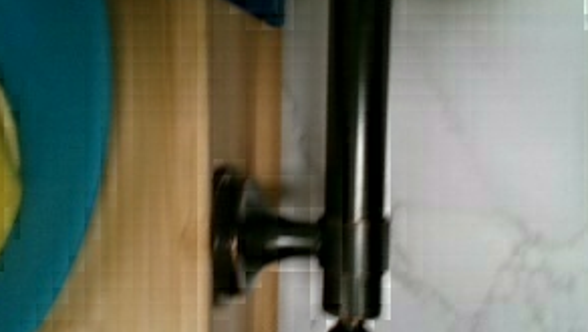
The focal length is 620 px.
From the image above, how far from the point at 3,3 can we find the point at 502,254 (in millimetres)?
232

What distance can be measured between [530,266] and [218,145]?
168 millimetres

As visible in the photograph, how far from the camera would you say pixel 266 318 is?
0.978ft

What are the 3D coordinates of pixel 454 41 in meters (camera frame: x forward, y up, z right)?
(0.287, 0.058, 0.074)

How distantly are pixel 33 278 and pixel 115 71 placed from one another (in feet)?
0.198

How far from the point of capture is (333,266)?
21.4cm

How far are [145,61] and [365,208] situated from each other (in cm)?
8.6

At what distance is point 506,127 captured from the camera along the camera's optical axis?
0.287m

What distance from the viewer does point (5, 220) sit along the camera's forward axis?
0.558ft

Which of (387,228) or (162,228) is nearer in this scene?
(162,228)

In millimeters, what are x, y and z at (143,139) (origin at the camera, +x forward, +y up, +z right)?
(176, 7, -42)

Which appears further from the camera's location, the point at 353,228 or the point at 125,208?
the point at 353,228

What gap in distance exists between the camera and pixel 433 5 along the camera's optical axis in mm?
287

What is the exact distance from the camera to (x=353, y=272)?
0.212 meters

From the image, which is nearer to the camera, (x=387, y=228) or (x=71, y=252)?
(x=71, y=252)

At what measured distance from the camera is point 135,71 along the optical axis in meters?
0.174

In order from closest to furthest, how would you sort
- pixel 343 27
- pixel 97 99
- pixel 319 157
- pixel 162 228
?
pixel 97 99 → pixel 162 228 → pixel 343 27 → pixel 319 157

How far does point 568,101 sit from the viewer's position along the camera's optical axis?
28.1cm

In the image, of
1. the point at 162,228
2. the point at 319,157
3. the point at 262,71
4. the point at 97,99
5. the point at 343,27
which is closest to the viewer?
the point at 97,99

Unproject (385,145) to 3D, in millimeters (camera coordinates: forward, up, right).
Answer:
(213, 7, 31)

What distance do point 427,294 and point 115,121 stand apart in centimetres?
18.6

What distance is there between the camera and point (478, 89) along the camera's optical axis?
287 millimetres

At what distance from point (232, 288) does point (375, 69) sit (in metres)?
0.088
